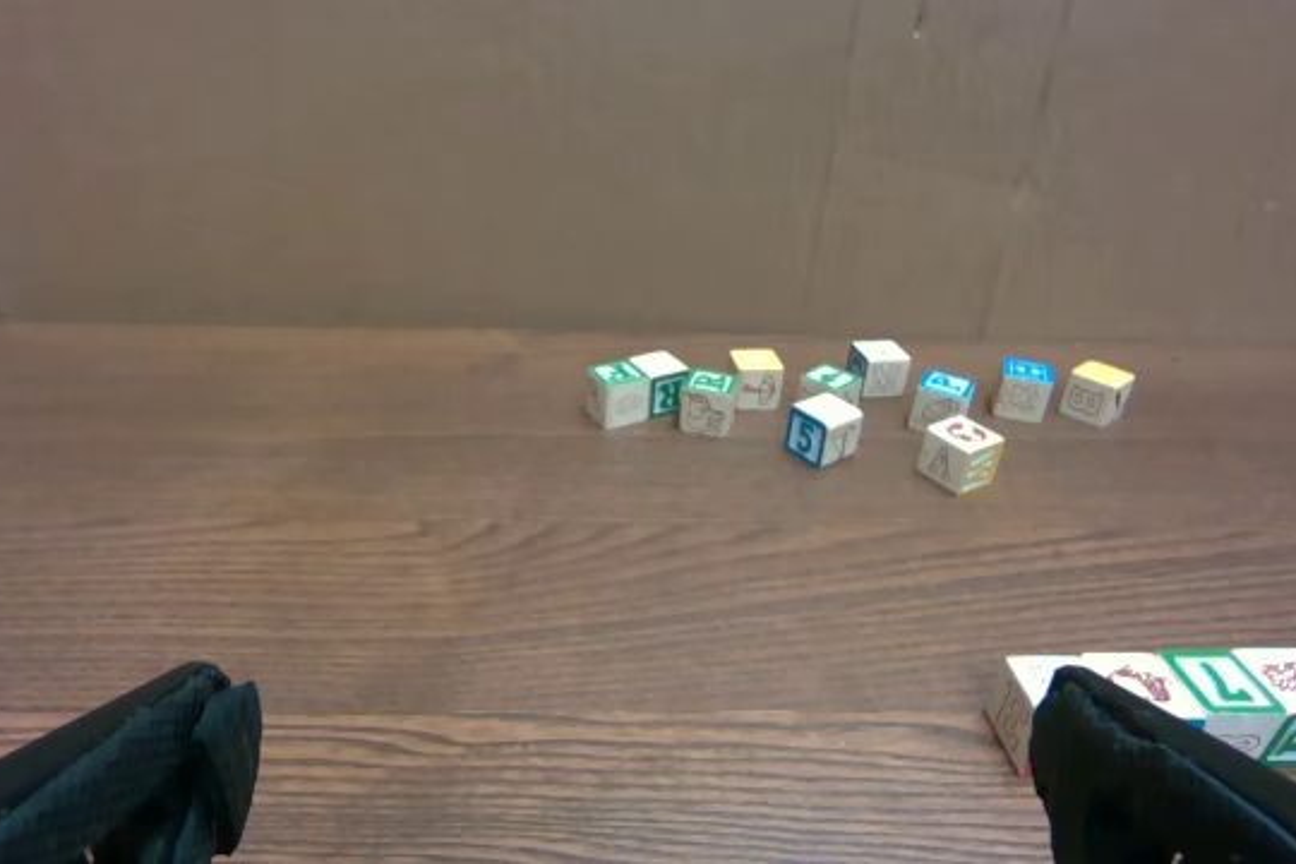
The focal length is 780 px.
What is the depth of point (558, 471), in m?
0.449
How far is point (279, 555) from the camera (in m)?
0.376
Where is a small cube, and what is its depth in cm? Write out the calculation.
Pixel: (824, 423)
Edge pixels: (789, 413), (856, 446)
Size in the image = sqrt((856 - 789)**2 + (446 - 413)**2) = 75 px
Actual size ~ 4.4 cm
Distance from the camera = focal length * actual size / size in the image = 780 * 4.4 / 75 = 45.8 cm
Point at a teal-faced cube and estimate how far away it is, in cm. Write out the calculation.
Pixel: (706, 394)
Edge pixels: (708, 370), (708, 435)
Size in the image = 435 - 370 = 65 px
Actual size ~ 4.0 cm
Distance from the camera = focal length * actual size / size in the image = 780 * 4.0 / 65 = 48.0 cm
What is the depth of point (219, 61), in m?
0.547
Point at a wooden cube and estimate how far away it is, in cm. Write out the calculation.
Pixel: (963, 445)
Edge pixels: (925, 438), (994, 472)
Size in the image = sqrt((994 - 925)**2 + (472 - 438)**2) = 77 px
Actual size ~ 4.3 cm
Distance from the camera = focal length * actual size / size in the image = 780 * 4.3 / 77 = 43.6 cm
